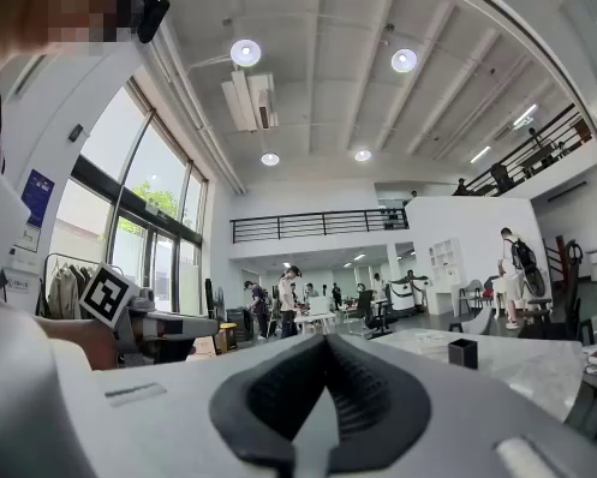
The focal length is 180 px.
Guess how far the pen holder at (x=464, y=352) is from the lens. Roughly 0.44 m
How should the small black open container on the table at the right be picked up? Grip it gently by its opposite sides and keep it upright while lifting.
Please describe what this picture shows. The picture shows a bright, high-ceilinged indoor workspace with an upper balcony, large windows and several people, seen from behind a pair of dark gripper fingers above a light-coloured table.
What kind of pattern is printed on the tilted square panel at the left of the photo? A black-and-white fiducial marker pattern
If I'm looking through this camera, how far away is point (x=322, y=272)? Roughly 7.10 m
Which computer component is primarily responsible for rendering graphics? The graphics processing unit (GPU)
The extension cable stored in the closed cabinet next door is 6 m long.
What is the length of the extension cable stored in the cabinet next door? 6 m
